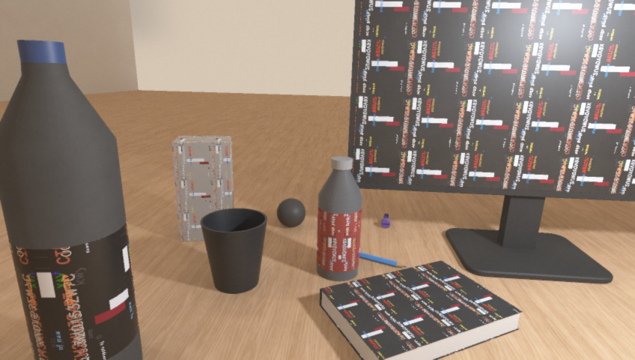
<question>what depth is the cup near x=234, y=247 at
In metres, please. Just the number.</question>
<answer>0.488</answer>
<question>I'd like the distance from the camera to the book near x=417, y=313. In metres, please. Just the number.</question>
<answer>0.443</answer>
<question>Which is further off, the bottle near x=339, y=223 or the box near x=201, y=181?</question>
<answer>box</answer>
<question>Q: distance between the bottle near x=339, y=223 and the point at x=439, y=213? In metres, please. Just the number.</question>
<answer>0.390</answer>
<question>Quick one: depth of the point at x=118, y=257? In metres, please. Just the number.</question>
<answer>0.338</answer>
<question>What depth does the camera see the point at x=439, y=213 at? In metres, please. Just the number.</question>
<answer>0.839</answer>
<question>If I'm looking through this camera, how far away is the point at x=481, y=220? In metres, please. Just the number.</question>
<answer>0.806</answer>
<question>Am I right that the point at x=272, y=209 is closer to the camera than the point at x=446, y=292, or not? (Y/N)</question>
<answer>N.</answer>
